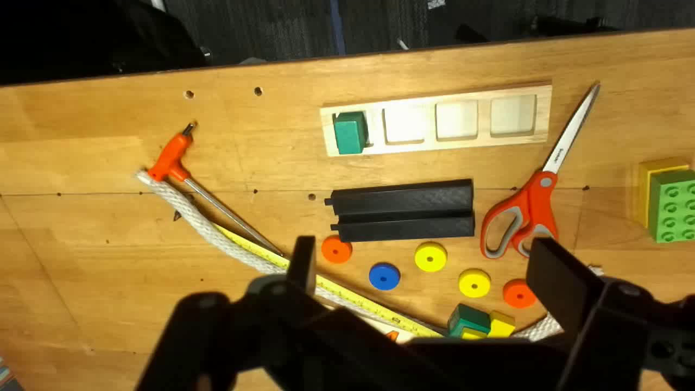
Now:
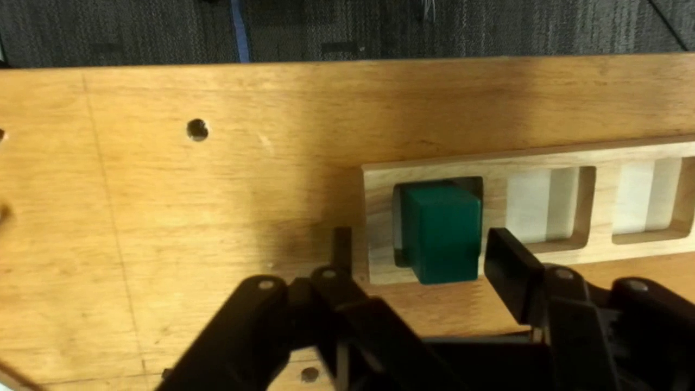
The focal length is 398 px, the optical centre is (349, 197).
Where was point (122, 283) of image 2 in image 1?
[236, 152]
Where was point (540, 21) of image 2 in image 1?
out of view
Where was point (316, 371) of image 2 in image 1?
[314, 195]
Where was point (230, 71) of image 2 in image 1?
[267, 68]
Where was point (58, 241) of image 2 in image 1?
[213, 135]
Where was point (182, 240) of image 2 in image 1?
[256, 136]
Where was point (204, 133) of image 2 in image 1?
[260, 93]
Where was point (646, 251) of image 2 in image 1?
[456, 145]
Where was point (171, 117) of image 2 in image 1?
[248, 86]
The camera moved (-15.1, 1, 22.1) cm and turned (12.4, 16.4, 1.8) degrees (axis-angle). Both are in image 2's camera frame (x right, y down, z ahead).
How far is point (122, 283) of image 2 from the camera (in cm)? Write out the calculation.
In image 1: (236, 152)
Lens distortion: small
With the camera's turn undone = (236, 152) rotated by (-12.4, -16.4, -1.8) degrees = (97, 245)
Shift in y = 245 - 283 = -38 px
Pixels from centre = 245 - 197 = 48 px
Depth = (focal length * move down - pixels from centre * move ahead) / shift = (398 * 1 - 48 * 22.1) / (-38) = (398 - 1060.8) / (-38) = -662.8 / (-38) = 17.4 cm
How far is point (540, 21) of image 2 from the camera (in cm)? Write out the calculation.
In image 1: out of view, so can't triangulate
Estimated depth: about 101.3 cm
